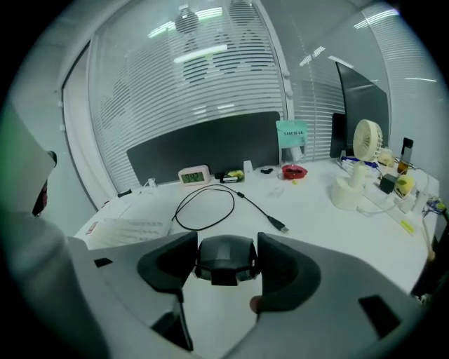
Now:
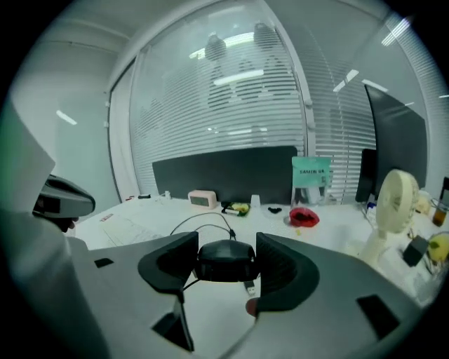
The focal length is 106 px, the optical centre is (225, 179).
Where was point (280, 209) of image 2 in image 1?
[272, 169]
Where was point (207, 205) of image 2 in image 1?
[202, 179]
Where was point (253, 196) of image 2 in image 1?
[245, 162]
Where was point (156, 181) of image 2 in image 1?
[135, 170]
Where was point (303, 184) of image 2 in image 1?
[287, 144]
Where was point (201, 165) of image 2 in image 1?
[186, 140]
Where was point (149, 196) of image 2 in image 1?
[130, 191]
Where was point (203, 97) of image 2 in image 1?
[177, 69]
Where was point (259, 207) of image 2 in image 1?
[252, 171]
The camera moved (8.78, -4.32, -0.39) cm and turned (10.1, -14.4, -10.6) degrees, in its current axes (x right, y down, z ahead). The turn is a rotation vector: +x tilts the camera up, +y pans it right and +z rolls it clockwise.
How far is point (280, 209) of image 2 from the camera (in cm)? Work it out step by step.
Same point in image 1: (272, 169)
Lens distortion: too large to triangulate
Depth by eye ≈ 39.4 cm
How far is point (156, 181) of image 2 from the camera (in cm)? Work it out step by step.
Same point in image 1: (135, 170)
Lens distortion: too large to triangulate
Depth by eye ≈ 67.0 cm
